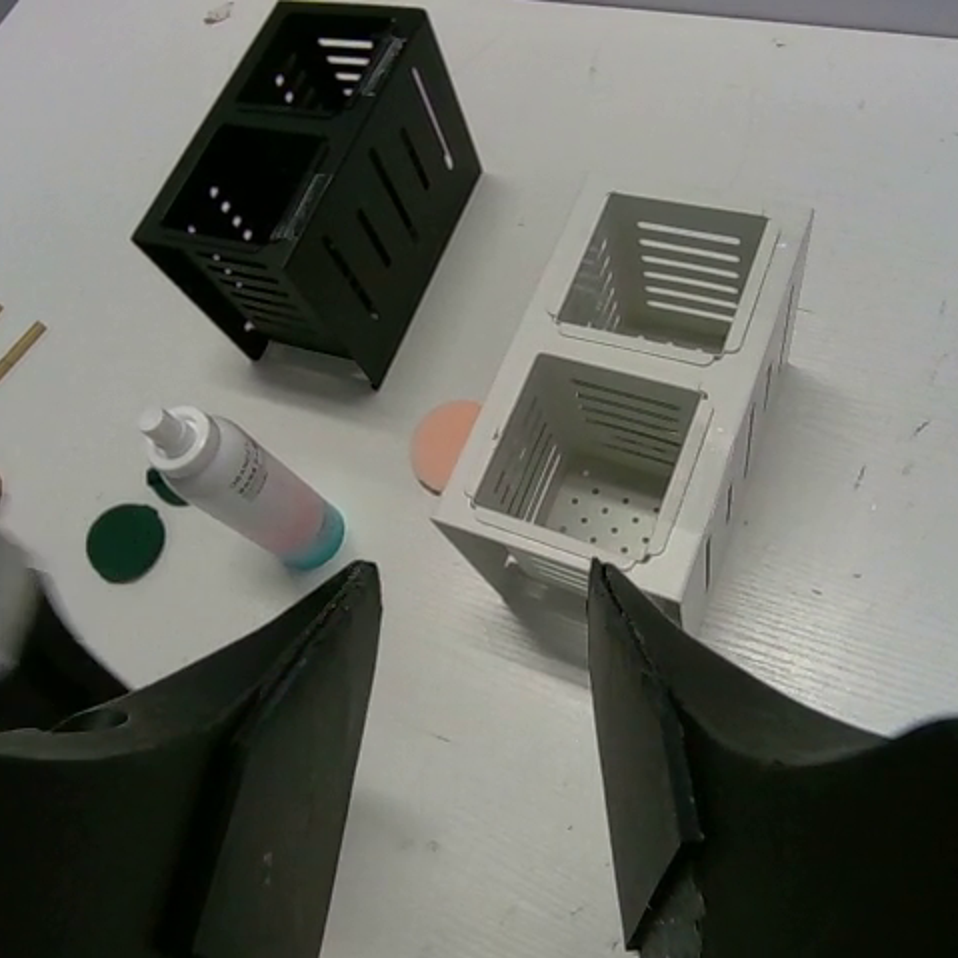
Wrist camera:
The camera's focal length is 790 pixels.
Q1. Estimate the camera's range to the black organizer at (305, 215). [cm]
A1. Roughly 40.9 cm.

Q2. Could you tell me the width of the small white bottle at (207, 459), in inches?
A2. Approximately 1.6 in.

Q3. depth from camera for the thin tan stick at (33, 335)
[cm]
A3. Roughly 60.8 cm.

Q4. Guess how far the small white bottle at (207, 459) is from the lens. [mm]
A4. It's about 361 mm away.

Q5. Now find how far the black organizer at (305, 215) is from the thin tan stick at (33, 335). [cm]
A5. roughly 33.4 cm

